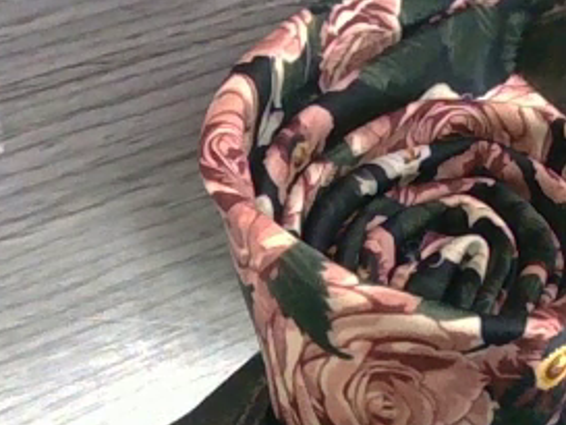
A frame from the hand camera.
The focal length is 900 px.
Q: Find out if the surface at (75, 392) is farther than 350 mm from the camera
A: No
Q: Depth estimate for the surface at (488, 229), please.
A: 133 mm
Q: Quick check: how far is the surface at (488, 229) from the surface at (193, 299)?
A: 58 mm
